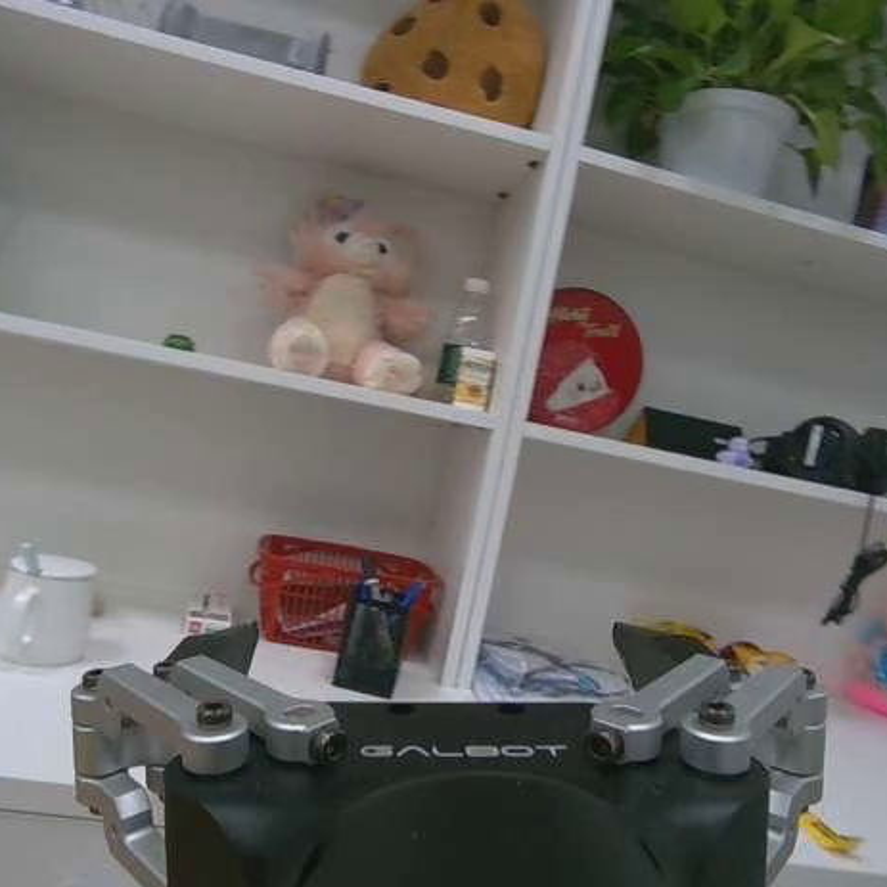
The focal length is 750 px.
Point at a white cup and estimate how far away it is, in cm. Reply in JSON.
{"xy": [41, 623], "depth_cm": 74.3}
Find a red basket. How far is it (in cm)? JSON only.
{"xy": [305, 579], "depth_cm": 95.6}
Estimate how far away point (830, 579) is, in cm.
127.8
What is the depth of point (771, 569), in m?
1.264
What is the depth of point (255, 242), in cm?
109.4
